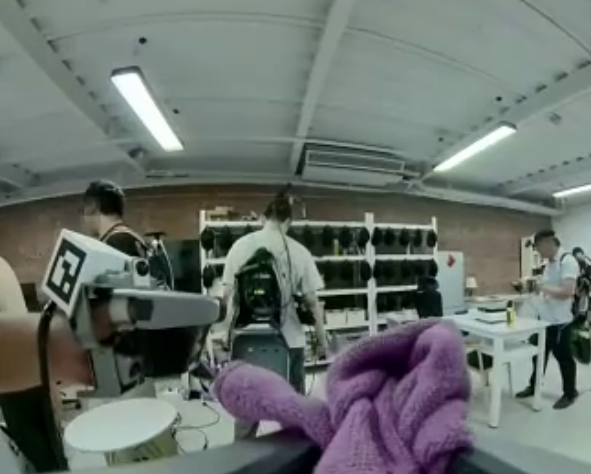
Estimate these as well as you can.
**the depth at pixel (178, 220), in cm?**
395.5 cm from the camera.

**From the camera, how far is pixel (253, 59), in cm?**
218.3 cm, roughly.

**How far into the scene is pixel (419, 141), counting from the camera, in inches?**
The depth is 130.6 in.

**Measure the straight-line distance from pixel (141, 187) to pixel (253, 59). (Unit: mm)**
Straight line: 2623 mm.

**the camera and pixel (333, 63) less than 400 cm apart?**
Yes.

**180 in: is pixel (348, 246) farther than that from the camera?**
No.

